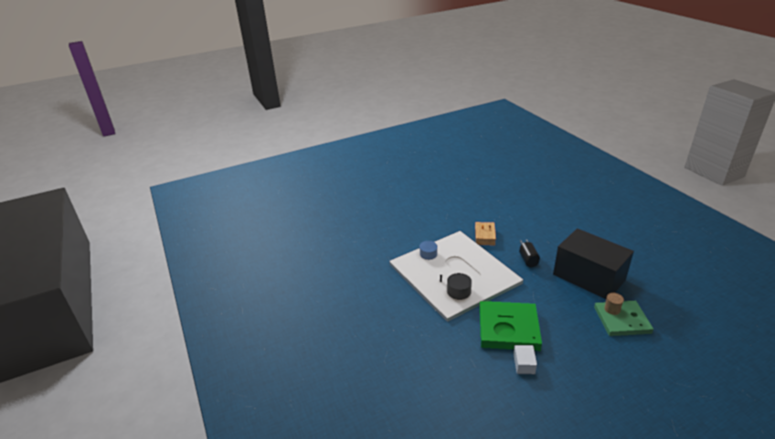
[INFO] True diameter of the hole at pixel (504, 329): 38 mm
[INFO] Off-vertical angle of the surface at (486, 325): 90°
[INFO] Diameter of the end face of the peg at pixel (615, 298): 27 mm
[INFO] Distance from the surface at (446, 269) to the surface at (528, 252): 171 mm
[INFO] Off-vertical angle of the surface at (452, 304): 89°
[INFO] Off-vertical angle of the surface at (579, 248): 90°
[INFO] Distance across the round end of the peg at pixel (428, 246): 39 mm
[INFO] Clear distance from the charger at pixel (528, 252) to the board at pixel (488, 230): 52 mm
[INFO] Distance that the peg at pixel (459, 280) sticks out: 27 mm
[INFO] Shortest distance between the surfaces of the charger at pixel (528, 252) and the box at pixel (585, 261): 34 mm
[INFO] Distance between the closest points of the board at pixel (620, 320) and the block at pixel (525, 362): 149 mm
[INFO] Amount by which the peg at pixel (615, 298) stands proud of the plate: 28 mm
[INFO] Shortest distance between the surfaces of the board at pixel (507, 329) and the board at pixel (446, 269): 5 mm
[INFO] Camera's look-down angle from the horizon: 34°
